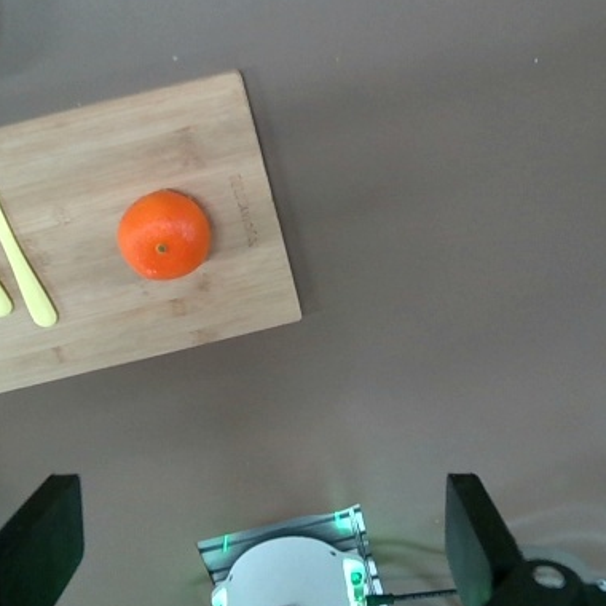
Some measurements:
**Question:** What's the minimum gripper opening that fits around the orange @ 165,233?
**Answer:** 7.6cm

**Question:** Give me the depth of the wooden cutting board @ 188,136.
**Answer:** 51.7cm

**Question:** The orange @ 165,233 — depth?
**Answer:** 49.2cm

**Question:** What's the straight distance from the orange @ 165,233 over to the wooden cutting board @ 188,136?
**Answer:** 8.7cm

